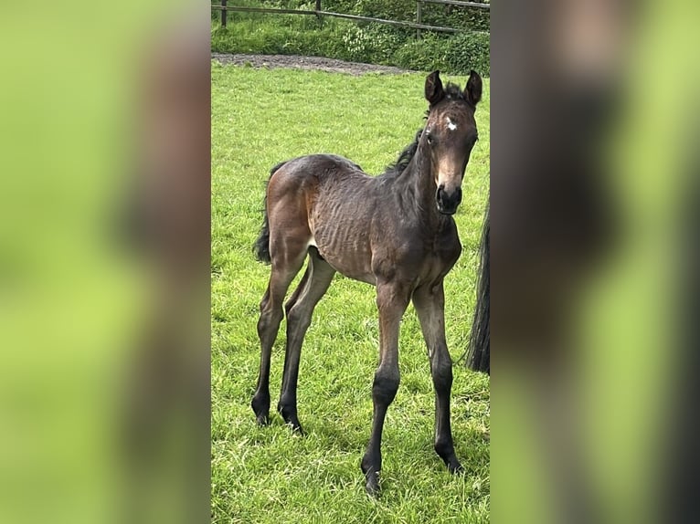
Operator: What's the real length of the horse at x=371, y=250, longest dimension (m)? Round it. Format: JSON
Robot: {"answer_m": 1.2}
